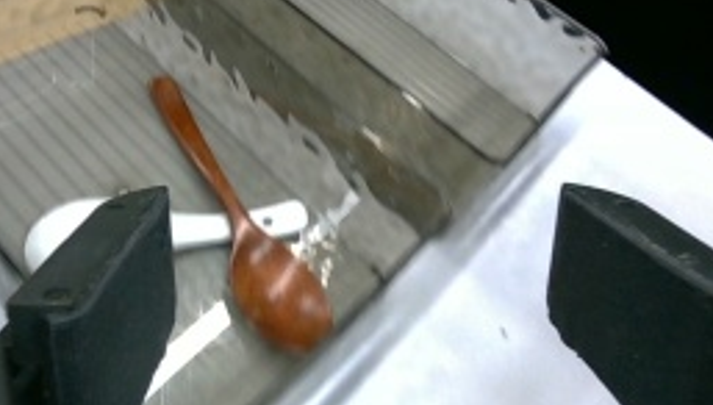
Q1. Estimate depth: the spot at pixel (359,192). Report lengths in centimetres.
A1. 30.0 centimeters.

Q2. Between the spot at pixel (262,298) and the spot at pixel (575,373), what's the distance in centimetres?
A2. 17.7 centimeters.

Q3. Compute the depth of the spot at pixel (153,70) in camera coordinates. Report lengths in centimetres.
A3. 35.3 centimeters.

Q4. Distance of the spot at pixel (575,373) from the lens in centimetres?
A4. 33.2 centimeters.

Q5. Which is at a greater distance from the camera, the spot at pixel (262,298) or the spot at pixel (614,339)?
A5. The spot at pixel (262,298).

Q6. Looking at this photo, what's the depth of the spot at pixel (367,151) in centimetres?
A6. 28.0 centimeters.

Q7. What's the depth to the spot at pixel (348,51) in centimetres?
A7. 30.5 centimeters.

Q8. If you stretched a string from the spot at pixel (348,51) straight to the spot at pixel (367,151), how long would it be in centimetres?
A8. 5.9 centimeters.

